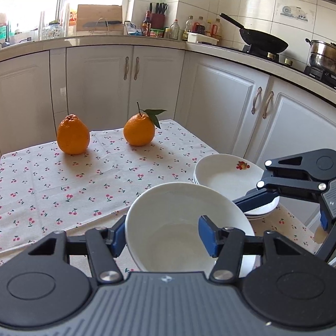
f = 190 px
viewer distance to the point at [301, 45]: 0.85 m.
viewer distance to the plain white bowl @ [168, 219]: 0.17 m.
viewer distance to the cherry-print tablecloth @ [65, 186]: 0.34 m.
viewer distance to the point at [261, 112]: 0.83 m.
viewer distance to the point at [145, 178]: 0.40 m.
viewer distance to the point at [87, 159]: 0.42 m.
